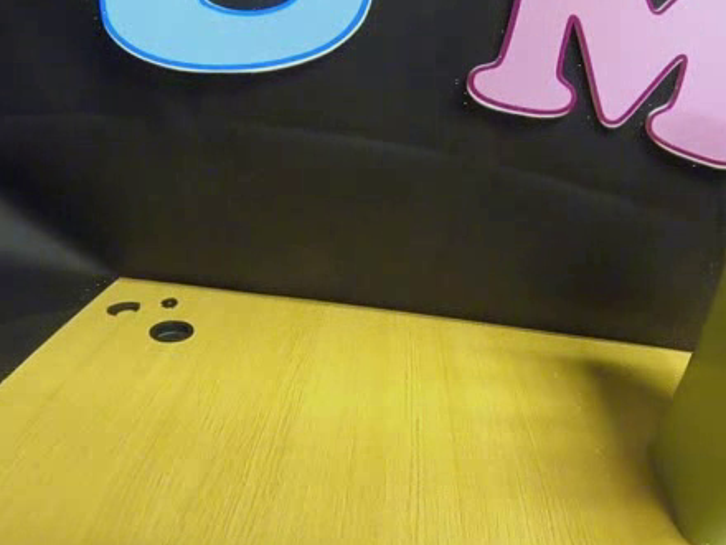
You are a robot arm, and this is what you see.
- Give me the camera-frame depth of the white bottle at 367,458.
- No white bottle in view
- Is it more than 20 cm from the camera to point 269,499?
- Yes
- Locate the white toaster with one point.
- Not found
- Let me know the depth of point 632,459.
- 46.2 cm
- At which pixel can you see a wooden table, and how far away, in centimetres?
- 330,473, 40.6 cm
